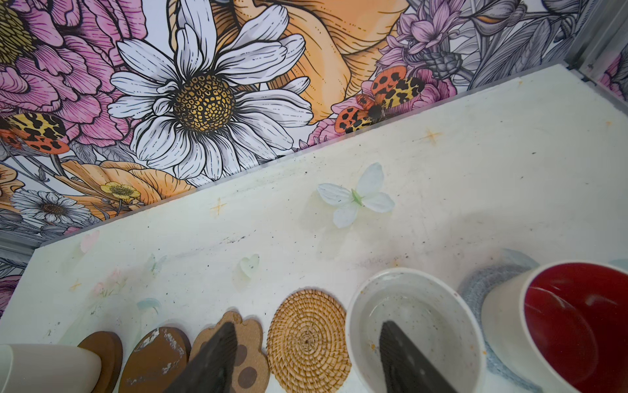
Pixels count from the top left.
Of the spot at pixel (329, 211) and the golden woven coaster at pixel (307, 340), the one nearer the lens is the golden woven coaster at pixel (307, 340).
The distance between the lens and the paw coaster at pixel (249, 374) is 26.3 centimetres.
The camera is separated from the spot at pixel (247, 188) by 40.8 centimetres.
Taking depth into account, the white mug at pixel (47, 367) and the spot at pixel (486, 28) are 69.5 centimetres apart.
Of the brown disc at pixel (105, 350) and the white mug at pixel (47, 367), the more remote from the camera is the brown disc.
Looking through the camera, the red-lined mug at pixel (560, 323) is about 20.0 centimetres away.
